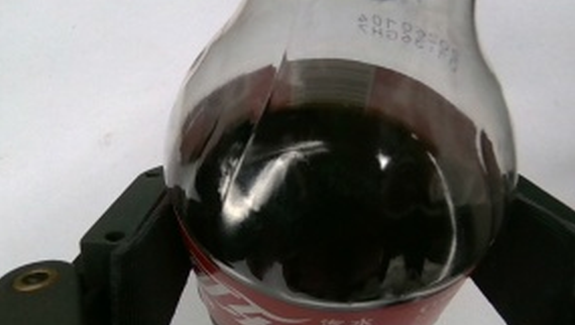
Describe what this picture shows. A clear bottle with a red label, partly filled with dark liquid, sits between two dark gripper jaws against a white background.
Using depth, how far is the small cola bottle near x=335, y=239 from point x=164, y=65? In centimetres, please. 27 cm.
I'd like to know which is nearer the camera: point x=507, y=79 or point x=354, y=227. Point x=354, y=227.
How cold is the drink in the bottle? Can't tell from a photo
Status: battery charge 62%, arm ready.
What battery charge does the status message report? The battery charge is reported as 62%.
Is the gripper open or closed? The gripper is open, with its jaws spread apart on either side of the bottle.
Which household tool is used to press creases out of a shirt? An iron
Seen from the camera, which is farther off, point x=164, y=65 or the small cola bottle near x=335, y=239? Point x=164, y=65.
